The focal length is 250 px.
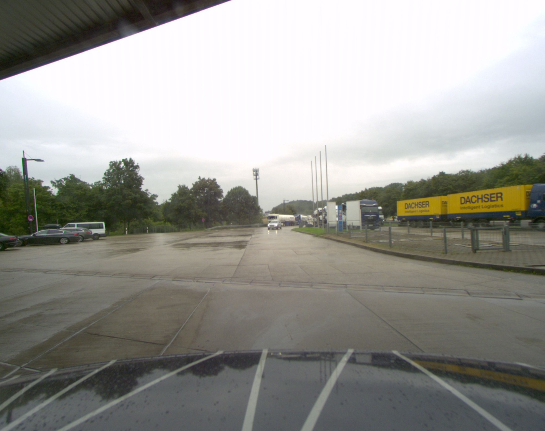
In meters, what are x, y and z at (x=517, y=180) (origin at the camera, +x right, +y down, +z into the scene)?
(35.91, -5.16, 38.32)

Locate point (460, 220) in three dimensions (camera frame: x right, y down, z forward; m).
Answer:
(20.99, 0.56, 28.99)

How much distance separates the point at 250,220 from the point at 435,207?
1847 inches

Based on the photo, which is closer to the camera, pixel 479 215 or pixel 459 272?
pixel 459 272

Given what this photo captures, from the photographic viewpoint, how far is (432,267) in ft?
27.2

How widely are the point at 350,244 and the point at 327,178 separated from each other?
1581cm

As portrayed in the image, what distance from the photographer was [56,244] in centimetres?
2257

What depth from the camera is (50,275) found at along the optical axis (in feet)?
27.6

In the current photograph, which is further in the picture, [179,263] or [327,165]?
[327,165]

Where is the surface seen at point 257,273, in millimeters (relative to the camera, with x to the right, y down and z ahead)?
(-479, 1828, 7893)

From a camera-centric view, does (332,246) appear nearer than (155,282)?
No

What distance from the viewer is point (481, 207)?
2605cm

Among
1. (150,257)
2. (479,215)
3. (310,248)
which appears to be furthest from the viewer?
(479,215)

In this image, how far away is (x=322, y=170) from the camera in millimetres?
32103

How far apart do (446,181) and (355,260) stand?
5099 centimetres

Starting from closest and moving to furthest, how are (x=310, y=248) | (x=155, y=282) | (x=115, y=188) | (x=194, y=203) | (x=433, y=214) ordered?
(x=155, y=282) → (x=310, y=248) → (x=433, y=214) → (x=115, y=188) → (x=194, y=203)

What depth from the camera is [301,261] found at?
10.1 metres

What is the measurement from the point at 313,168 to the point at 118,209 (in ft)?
103

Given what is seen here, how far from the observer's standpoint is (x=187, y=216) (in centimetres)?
5506

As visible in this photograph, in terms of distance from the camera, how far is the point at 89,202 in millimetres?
40263

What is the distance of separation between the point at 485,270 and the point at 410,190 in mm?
57312

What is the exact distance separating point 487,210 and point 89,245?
3670 cm

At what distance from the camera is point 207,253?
518 inches
